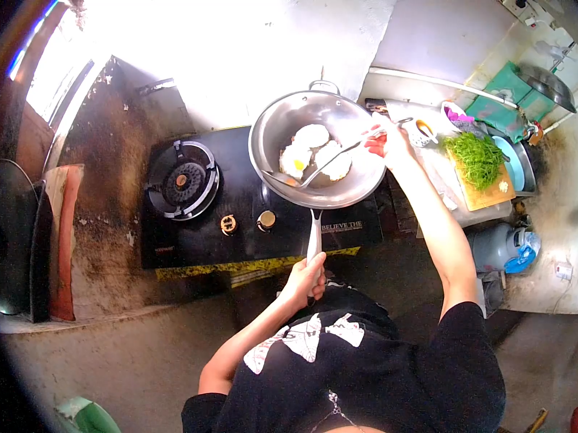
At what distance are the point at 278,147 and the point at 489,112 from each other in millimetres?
997

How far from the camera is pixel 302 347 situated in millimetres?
223

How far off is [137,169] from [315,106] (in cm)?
62.8

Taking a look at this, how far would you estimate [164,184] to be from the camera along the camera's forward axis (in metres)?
0.613

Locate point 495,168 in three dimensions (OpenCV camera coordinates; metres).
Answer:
(0.755, -0.190, 0.538)

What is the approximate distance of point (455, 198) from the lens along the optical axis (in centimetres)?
60.1

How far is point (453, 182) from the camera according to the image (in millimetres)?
613

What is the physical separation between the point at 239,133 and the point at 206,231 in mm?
377

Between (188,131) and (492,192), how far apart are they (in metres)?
1.228

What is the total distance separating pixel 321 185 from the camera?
0.598 metres

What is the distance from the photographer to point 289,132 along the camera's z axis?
1.913ft

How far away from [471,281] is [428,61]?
71.4 cm

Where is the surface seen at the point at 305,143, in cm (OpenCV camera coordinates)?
(4.5, -21.3, 62.0)

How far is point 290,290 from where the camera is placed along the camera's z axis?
38.5cm

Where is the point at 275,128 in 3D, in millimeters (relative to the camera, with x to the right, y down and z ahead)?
(-37, -219, 521)

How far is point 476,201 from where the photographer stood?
583 mm

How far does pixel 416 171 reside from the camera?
0.315 metres
